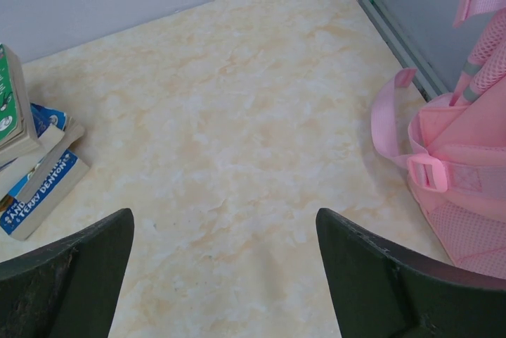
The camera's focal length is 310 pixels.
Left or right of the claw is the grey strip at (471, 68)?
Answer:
right
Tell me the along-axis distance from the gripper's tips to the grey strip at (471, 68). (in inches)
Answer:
5.2 in
